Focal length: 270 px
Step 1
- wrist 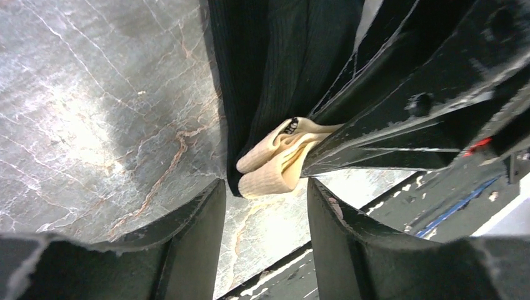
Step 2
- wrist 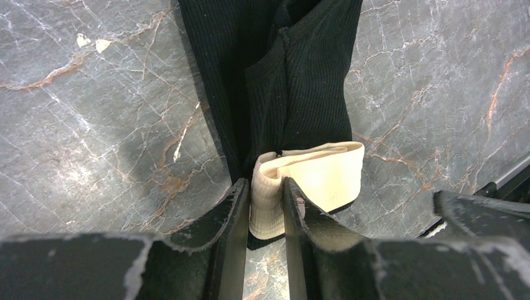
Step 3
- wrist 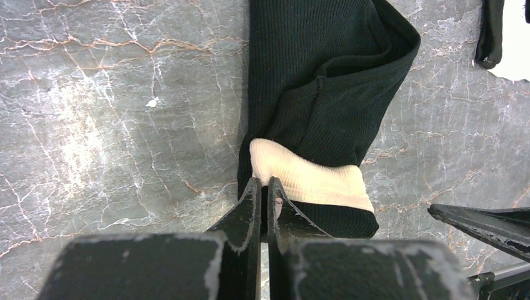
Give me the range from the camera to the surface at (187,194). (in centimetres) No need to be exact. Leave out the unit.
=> 16
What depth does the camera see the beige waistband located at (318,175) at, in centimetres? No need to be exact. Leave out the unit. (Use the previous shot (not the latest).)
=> 15
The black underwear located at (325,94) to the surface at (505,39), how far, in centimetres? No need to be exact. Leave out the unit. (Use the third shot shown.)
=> 22
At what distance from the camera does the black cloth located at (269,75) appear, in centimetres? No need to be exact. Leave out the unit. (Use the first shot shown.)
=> 12
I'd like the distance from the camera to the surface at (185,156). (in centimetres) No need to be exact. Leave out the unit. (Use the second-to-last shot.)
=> 14
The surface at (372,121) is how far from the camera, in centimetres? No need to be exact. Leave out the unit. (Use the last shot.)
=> 17
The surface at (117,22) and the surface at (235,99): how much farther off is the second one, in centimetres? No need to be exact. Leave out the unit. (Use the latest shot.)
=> 3
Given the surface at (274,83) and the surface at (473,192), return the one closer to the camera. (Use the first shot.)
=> surface at (274,83)
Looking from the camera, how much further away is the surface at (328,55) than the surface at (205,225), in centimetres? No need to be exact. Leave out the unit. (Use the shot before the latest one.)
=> 7
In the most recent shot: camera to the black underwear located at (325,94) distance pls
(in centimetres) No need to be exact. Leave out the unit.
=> 15
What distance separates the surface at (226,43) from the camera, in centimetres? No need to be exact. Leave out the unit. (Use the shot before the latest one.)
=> 14
